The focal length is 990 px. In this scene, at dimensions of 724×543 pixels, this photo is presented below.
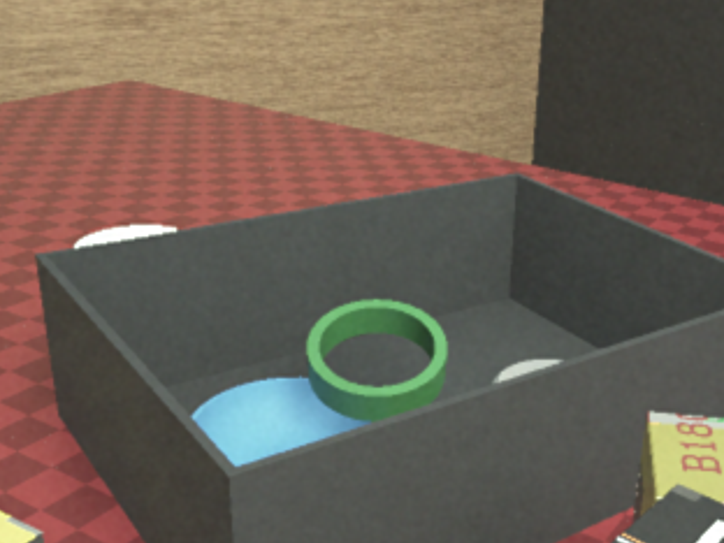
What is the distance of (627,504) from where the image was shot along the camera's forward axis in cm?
59.7

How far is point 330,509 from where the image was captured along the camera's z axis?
46.9 cm

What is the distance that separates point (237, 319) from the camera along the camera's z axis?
758mm

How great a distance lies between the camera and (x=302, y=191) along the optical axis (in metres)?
1.191

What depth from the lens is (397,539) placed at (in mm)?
500

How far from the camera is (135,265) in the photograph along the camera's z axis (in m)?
0.703

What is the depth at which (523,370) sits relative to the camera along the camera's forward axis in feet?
2.272
